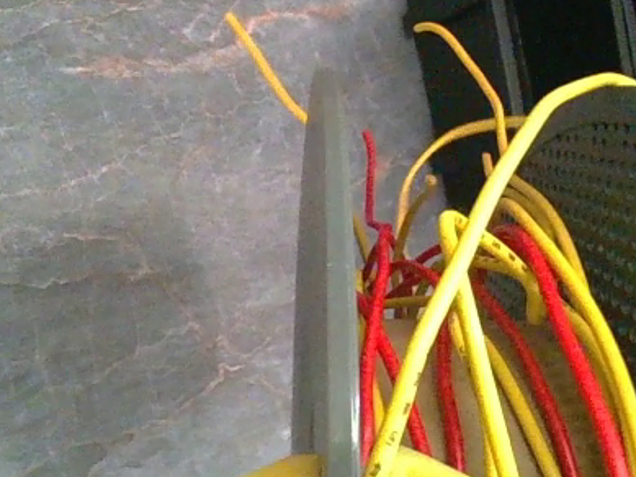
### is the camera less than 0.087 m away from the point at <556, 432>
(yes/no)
no

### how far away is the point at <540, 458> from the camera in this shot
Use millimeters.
approximately 123 mm

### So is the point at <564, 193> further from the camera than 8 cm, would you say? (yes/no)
yes

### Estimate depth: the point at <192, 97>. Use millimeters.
approximately 339 mm

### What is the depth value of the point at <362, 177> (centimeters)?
approximately 38.9 cm

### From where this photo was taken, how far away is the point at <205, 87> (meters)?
approximately 0.343 m

